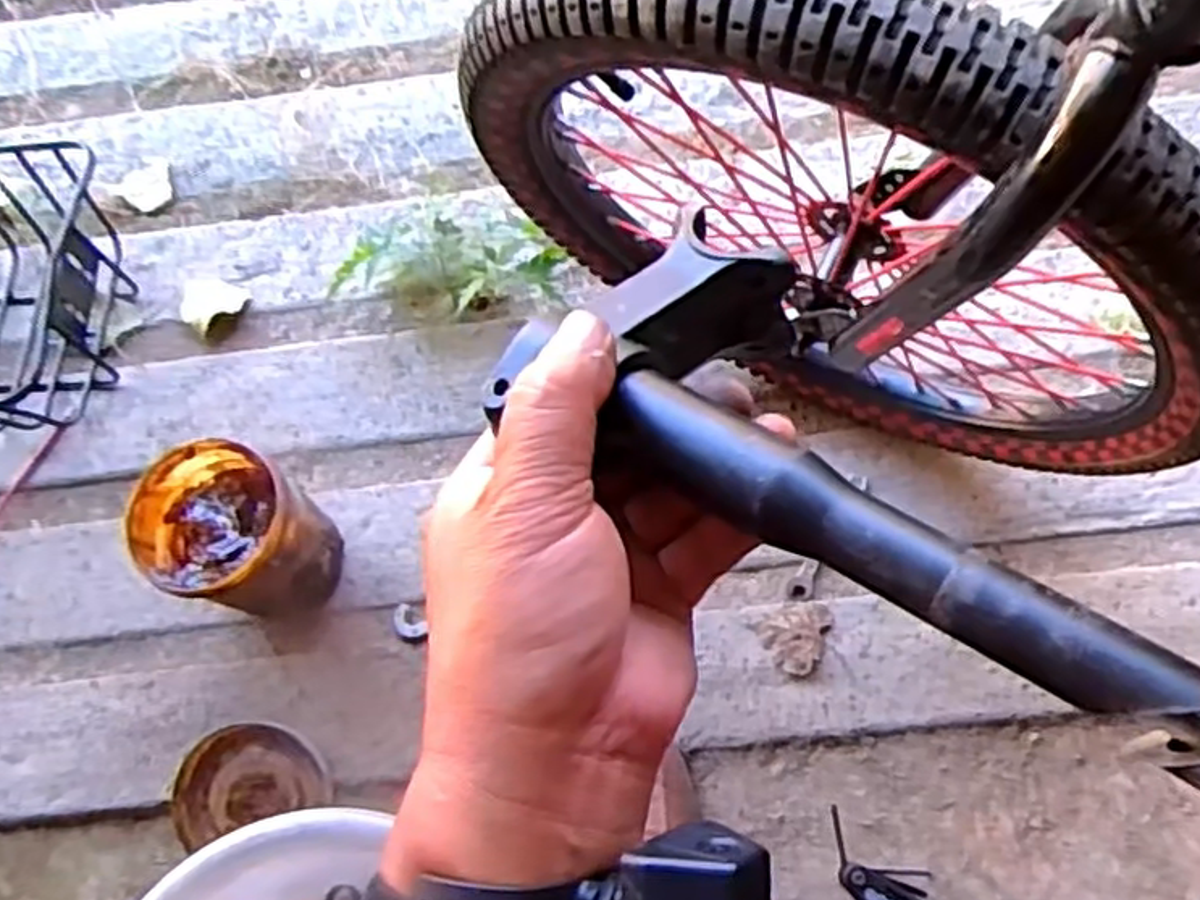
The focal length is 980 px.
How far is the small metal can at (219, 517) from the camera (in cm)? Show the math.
Edges: (122, 539), (342, 539)
True size ≈ 19.1 cm
Apparent size = 342 - 122 = 220 px
Distance = focal length * true size / apparent size = 980 * 19.1 / 220 = 85.1 cm
